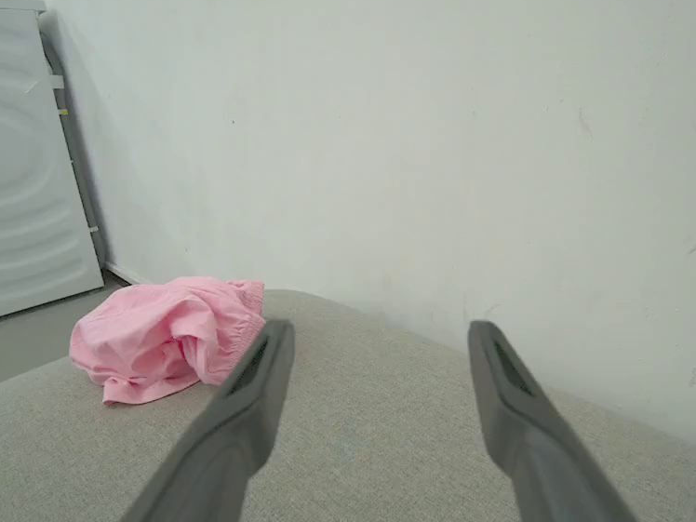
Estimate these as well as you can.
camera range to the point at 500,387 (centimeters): 8
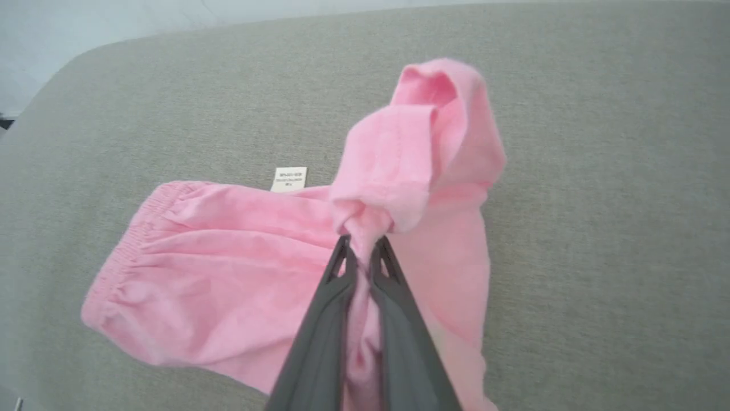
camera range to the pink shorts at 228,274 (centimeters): 16
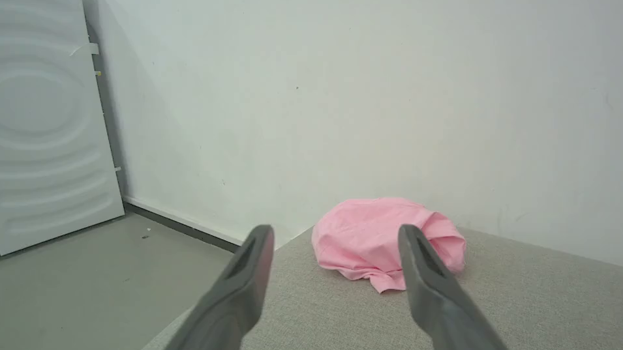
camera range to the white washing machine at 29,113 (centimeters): 114
